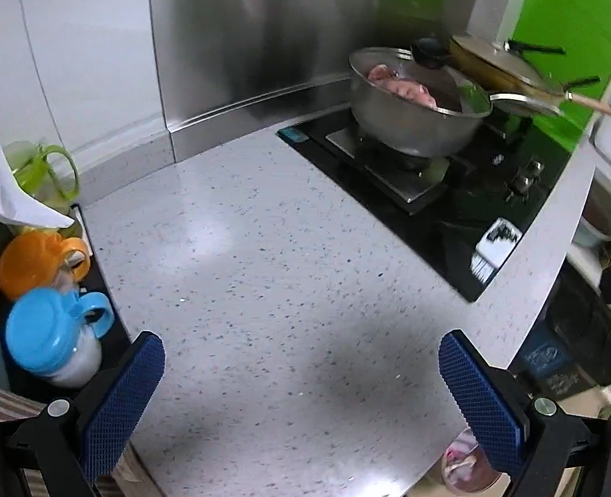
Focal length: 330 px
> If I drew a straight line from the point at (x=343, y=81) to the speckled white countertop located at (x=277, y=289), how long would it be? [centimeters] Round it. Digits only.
46
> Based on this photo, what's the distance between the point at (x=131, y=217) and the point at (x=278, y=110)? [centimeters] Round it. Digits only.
32
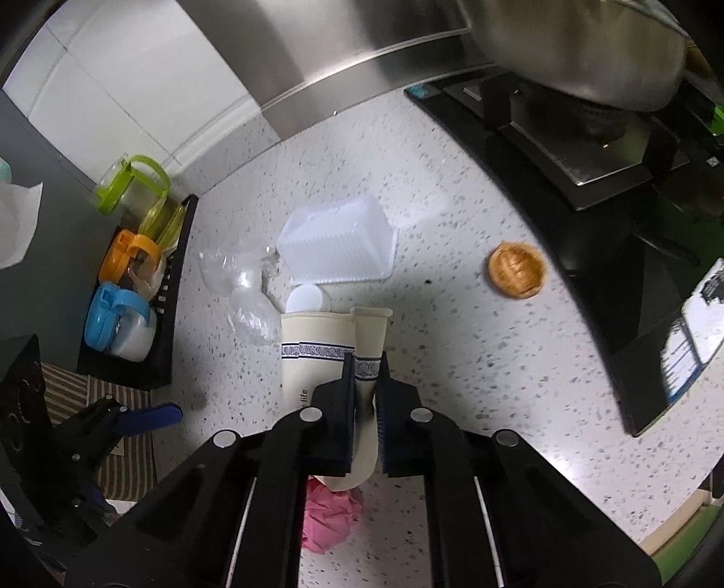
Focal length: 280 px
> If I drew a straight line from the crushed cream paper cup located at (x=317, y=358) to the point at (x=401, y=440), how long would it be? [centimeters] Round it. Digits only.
8
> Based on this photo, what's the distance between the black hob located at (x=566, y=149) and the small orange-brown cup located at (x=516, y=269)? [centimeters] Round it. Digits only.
13
